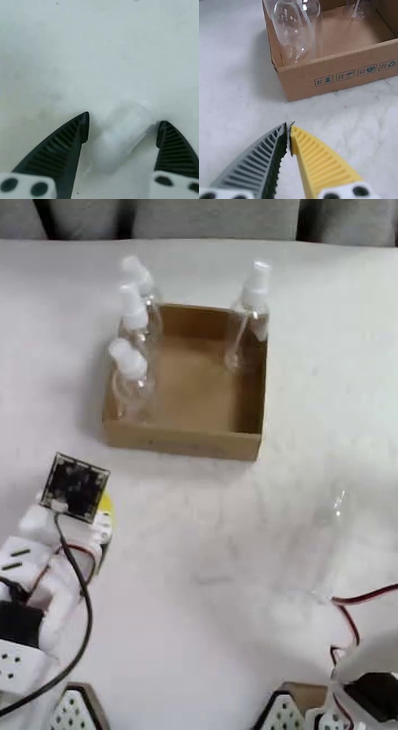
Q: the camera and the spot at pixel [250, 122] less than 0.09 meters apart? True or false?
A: false
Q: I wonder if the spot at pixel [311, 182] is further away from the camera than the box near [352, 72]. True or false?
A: false
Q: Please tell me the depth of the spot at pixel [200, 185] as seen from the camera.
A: 0.194 meters
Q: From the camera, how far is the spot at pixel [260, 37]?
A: 0.312 meters
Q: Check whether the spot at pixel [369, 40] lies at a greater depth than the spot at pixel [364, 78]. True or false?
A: true
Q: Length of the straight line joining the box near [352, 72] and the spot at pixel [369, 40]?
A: 0.088 meters
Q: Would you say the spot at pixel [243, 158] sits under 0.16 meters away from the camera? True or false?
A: true
